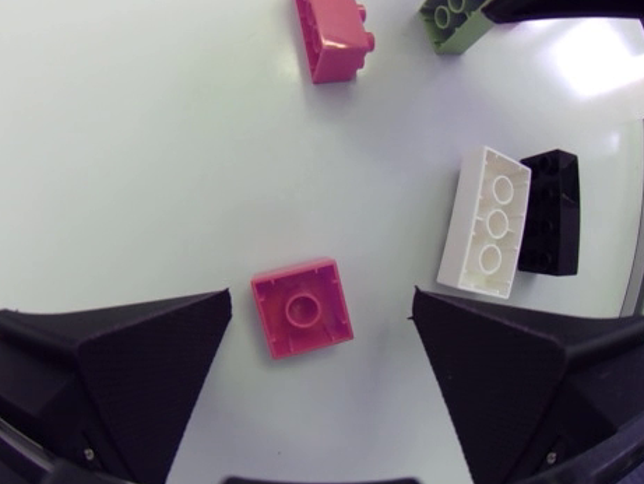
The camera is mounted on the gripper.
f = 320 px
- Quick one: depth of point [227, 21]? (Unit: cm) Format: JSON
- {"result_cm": 12.4}
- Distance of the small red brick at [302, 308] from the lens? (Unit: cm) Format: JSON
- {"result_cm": 12.2}
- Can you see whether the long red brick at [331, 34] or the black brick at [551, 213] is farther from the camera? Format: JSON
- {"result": "black brick"}
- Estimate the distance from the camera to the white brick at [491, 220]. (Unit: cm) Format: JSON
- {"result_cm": 12.9}
